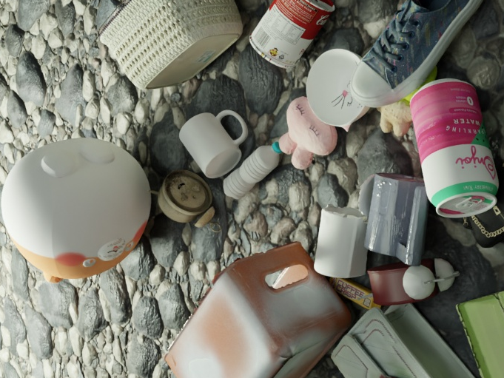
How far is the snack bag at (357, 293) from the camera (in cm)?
103.0
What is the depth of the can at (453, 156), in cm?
86.6
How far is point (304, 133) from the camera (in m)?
1.04
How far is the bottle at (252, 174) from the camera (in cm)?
114.1
